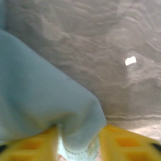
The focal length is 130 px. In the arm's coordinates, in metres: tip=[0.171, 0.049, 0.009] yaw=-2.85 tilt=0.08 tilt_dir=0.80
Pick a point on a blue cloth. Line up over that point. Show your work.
Blue cloth: pixel (19, 100)
Spot straight below the gripper: (78, 130)
Error right in the picture ≈ -0.031 m
Error up in the picture ≈ 0.033 m
Picture right, in the arm's axes = (cos(yaw), sin(yaw)) = (cos(-2.85), sin(-2.85)) = (-0.958, -0.287)
Picture up, in the arm's axes = (-sin(yaw), cos(yaw)) = (0.287, -0.958)
Move = error right · picture right + error up · picture up = -0.031 · (-0.958, -0.287) + 0.033 · (0.287, -0.958) = (0.039, -0.023) m
New position = tip + move = (0.171, 0.049) + (0.039, -0.023) = (0.210, 0.026) m
Distance to move = √(0.039² + (-0.023)²) = 0.045 m
Lined up already (within 0.02 m)? 0.045 ≥ 0.02, so no
